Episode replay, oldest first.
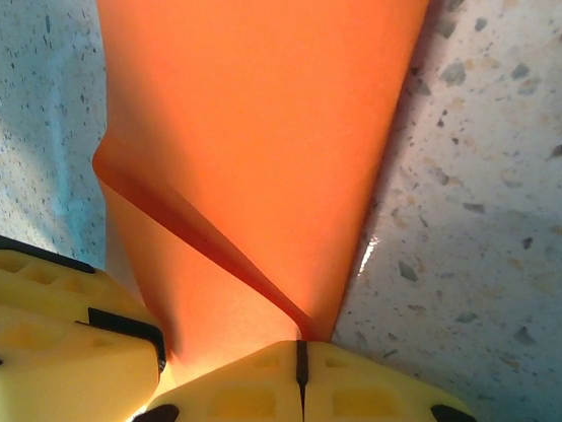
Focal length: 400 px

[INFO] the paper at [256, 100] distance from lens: 8.6 cm
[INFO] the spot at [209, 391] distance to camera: 6.8 cm
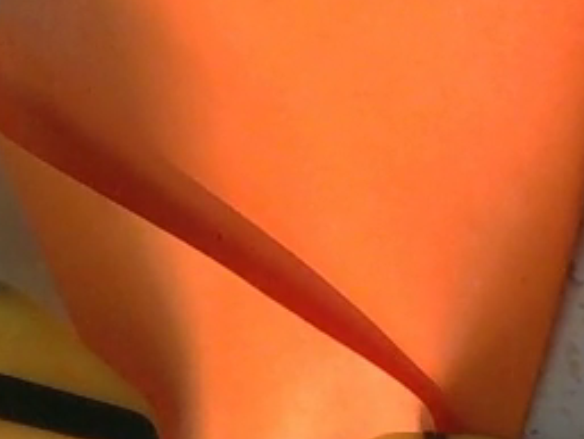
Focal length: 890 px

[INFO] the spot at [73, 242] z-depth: 12.8 cm
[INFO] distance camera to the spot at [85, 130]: 12.2 cm
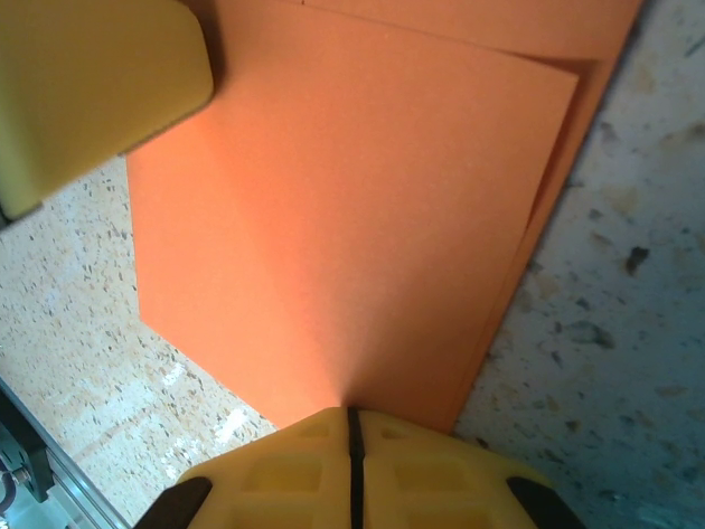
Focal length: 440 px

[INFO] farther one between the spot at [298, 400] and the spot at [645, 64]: the spot at [298, 400]
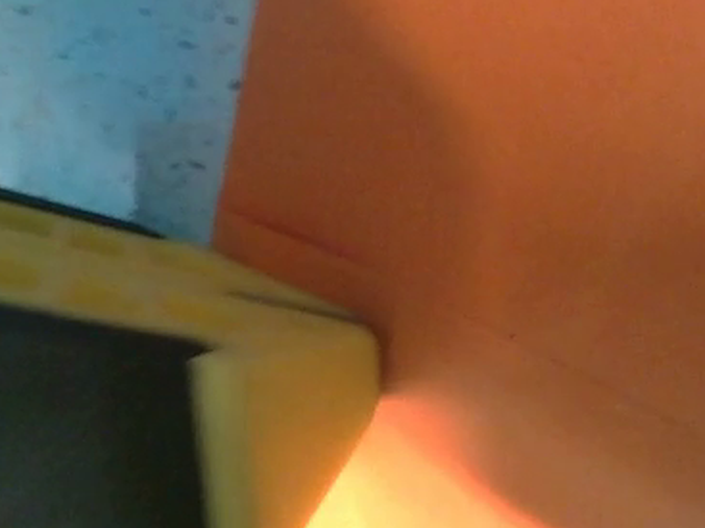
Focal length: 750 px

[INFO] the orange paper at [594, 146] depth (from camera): 9.1 cm
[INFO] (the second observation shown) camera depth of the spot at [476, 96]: 7.8 cm
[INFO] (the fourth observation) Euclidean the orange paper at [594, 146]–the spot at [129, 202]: 8.0 cm
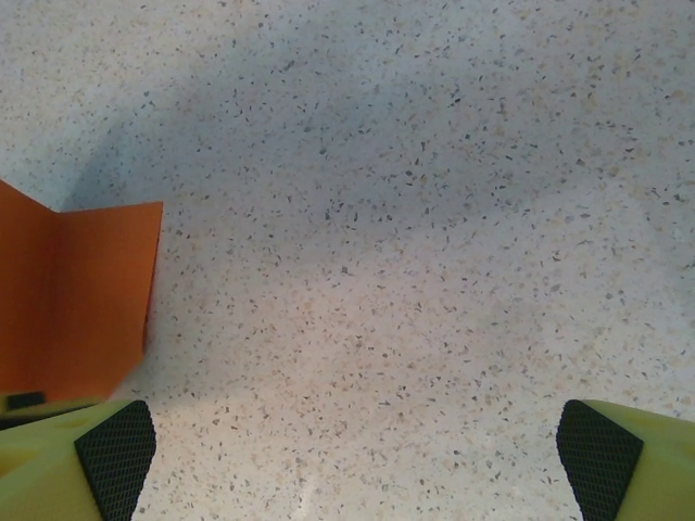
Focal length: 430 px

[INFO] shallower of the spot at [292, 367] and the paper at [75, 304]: the spot at [292, 367]
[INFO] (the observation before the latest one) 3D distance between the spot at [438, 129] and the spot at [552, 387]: 3.7 cm
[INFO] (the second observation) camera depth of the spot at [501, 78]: 7.6 cm
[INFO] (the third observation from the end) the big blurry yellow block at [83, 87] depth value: 5.8 cm
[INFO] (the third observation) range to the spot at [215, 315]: 10.9 cm
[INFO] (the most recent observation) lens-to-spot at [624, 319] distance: 17.5 cm
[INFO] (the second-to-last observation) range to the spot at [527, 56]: 9.3 cm
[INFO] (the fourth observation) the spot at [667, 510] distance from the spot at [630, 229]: 3.6 cm
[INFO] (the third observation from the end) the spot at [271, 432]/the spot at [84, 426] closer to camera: the spot at [271, 432]
